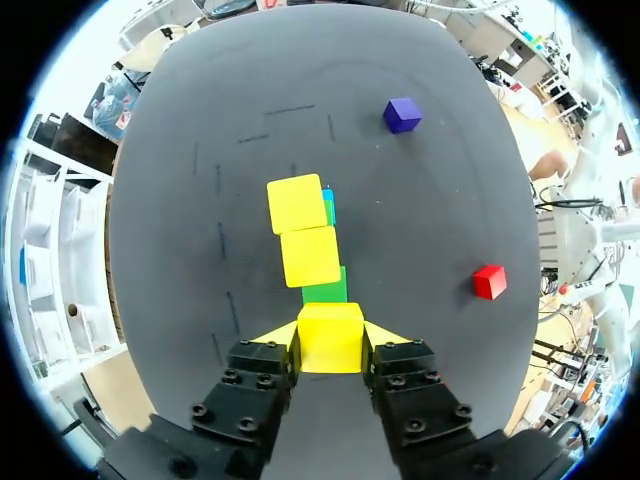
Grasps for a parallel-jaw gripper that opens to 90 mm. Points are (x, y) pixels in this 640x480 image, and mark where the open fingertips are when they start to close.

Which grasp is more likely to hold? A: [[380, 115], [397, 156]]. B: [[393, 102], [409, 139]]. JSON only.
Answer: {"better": "B", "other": "finger_hits_object"}

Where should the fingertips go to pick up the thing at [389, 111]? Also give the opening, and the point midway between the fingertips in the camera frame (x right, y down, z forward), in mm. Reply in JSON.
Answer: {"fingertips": [[385, 140], [421, 113]], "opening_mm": 76, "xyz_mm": [88, -139, 207]}

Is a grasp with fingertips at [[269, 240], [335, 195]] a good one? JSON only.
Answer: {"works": true}

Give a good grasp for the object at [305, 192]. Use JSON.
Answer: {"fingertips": [[267, 246], [344, 224]]}

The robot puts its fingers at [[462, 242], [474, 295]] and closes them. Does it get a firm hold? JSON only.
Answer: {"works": false, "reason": "slips"}

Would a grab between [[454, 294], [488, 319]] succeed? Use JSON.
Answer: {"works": false, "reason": "misses"}

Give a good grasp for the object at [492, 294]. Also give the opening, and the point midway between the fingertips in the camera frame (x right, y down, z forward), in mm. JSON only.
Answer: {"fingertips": [[474, 260], [486, 308]], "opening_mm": 67, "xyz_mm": [182, 49, 203]}

